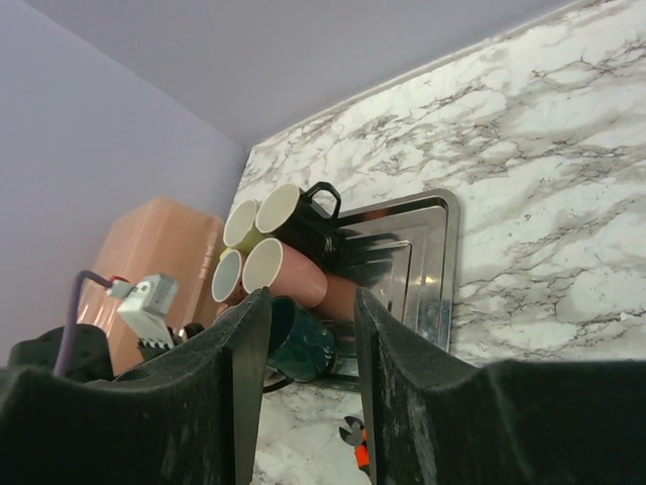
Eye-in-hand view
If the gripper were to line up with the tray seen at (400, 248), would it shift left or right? right
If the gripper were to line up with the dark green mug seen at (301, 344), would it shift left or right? left
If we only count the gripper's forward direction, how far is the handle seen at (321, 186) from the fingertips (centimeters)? 32.3
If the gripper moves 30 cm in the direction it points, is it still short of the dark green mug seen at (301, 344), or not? no
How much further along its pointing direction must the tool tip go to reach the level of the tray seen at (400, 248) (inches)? 10.0
